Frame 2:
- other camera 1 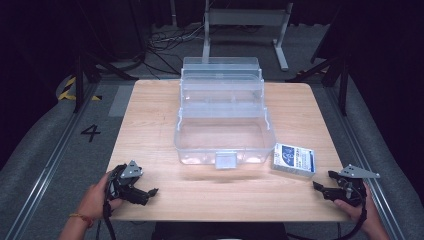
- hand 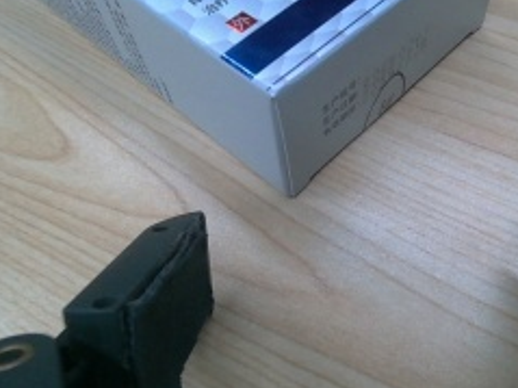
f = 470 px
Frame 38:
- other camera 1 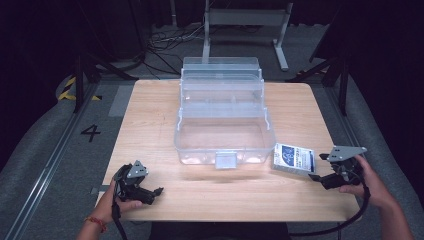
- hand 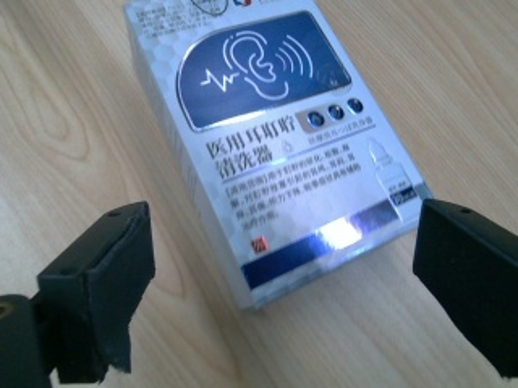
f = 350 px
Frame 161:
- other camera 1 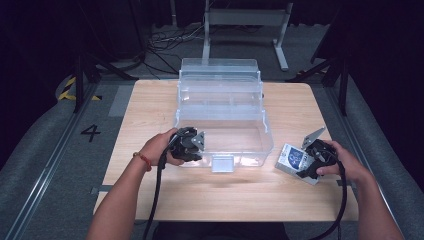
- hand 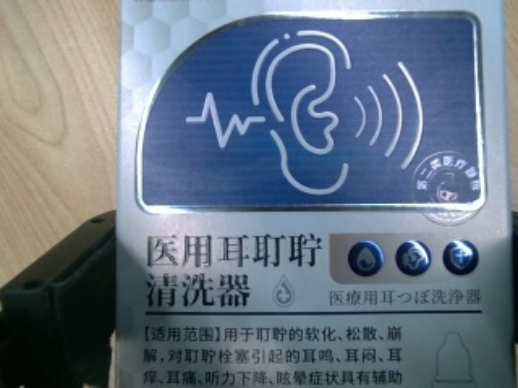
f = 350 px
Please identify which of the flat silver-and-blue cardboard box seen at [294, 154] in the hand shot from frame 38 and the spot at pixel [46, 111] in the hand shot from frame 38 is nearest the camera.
the flat silver-and-blue cardboard box seen at [294, 154] in the hand shot from frame 38
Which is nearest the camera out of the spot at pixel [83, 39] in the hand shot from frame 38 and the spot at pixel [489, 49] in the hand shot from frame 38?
the spot at pixel [83, 39] in the hand shot from frame 38
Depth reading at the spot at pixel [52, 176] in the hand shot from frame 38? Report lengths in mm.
152 mm
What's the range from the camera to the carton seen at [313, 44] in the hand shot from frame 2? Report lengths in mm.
93 mm
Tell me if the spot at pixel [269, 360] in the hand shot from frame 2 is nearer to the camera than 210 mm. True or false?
true
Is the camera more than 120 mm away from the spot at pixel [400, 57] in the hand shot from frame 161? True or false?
false
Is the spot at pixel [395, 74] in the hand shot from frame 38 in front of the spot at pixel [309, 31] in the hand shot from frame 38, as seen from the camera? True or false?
false
